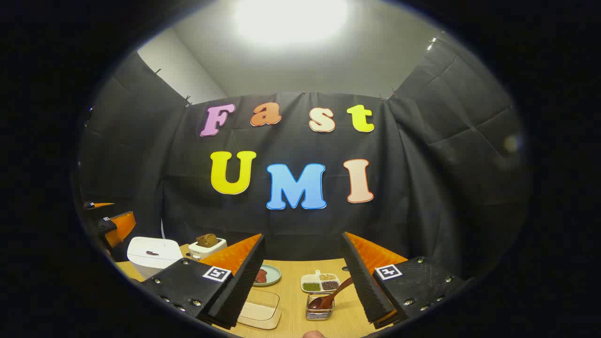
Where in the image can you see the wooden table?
[296, 300]

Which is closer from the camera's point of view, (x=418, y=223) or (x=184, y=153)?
(x=418, y=223)

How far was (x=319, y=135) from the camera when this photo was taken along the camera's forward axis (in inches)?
39.19

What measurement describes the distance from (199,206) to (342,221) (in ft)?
3.09

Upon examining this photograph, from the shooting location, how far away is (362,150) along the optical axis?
96.6cm

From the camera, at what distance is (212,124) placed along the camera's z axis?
1005mm

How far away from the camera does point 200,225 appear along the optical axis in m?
0.79

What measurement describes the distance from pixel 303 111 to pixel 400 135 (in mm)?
771

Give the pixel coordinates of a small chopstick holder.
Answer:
[319,312]

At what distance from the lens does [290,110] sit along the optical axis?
106.8 centimetres

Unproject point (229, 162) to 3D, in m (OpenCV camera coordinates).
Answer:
(-0.489, -0.072, 0.924)

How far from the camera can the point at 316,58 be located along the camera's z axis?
5.763 ft

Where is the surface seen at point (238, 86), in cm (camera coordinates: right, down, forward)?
(-126.6, -192.3, 234.8)

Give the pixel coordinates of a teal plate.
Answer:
(268, 274)

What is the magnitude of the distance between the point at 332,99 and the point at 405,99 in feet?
2.09

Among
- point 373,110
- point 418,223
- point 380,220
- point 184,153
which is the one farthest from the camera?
point 373,110

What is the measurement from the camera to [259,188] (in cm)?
88.1

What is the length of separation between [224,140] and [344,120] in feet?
2.98

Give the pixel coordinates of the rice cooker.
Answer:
[152, 256]

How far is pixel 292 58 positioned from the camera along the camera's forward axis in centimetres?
177.1

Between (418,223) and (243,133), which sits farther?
(243,133)
